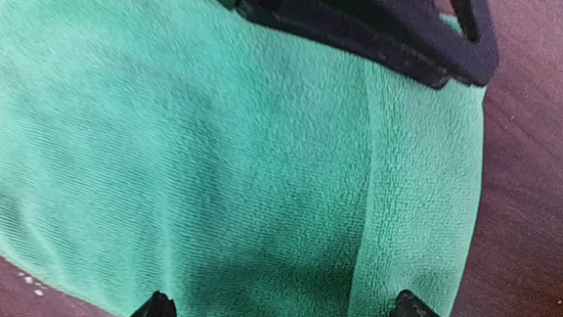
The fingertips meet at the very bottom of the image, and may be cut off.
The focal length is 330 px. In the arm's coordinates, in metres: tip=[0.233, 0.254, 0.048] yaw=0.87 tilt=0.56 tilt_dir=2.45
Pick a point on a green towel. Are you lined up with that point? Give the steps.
Green towel: pixel (207, 157)
Spot straight below the gripper: (282, 294)
Offset right in the image ≈ -0.026 m
Offset up in the image ≈ 0.050 m
Image right, in the arm's axes = (cos(yaw), sin(yaw)) = (cos(0.87), sin(0.87)) = (0.645, 0.764)
Image up, in the arm's axes = (-sin(yaw), cos(yaw)) = (-0.764, 0.645)
Move = offset right * image right + offset up * image up = -0.026 * (0.645, 0.764) + 0.050 * (-0.764, 0.645) = (-0.055, 0.012) m
Target = tip + move = (0.233, 0.254) + (-0.055, 0.012) = (0.178, 0.266) m
Length of the move = sqrt((-0.055)^2 + 0.012^2) = 0.056 m
Lined up (within 0.02 m)? 0.056 >= 0.02, so no
